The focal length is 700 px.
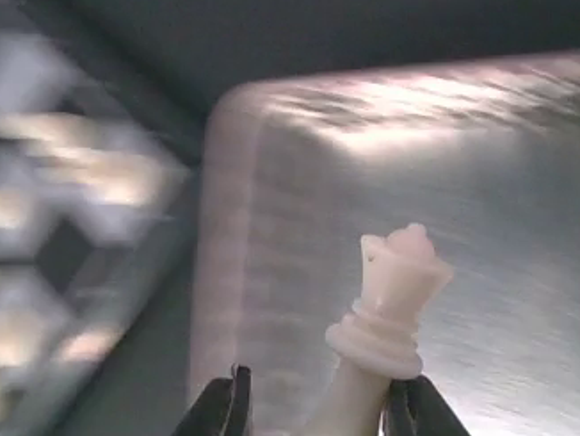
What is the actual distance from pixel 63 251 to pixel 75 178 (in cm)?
2.5

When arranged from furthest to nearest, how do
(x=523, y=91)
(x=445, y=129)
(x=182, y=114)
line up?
(x=182, y=114), (x=445, y=129), (x=523, y=91)

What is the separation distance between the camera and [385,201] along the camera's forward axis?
0.209 metres

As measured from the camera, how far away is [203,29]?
0.806 ft

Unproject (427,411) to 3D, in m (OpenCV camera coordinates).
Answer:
(0.015, 0.021, 0.078)

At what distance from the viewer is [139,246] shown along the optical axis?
22.8 cm

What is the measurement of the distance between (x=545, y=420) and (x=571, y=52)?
101 mm

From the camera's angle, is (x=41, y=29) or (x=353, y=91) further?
(x=41, y=29)

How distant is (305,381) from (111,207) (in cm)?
8.6

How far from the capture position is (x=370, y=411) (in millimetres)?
89

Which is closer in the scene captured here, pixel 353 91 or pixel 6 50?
pixel 353 91

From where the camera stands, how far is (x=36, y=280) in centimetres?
24.4

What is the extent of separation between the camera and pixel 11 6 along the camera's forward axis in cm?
26.5

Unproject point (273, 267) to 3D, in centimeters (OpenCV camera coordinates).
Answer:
(-0.5, 1.4, 19.5)

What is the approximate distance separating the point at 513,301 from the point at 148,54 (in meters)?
0.154

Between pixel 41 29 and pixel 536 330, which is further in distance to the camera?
pixel 41 29

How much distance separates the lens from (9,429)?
24.2cm

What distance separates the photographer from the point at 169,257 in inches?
8.88

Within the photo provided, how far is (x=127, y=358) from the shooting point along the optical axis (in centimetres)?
24.4

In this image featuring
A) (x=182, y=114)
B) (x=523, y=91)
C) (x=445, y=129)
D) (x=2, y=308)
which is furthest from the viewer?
(x=2, y=308)

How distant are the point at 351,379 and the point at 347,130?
0.437 feet

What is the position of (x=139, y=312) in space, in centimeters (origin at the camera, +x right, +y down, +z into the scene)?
(-5.2, 3.2, 24.3)

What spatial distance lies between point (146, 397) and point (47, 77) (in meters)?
0.120
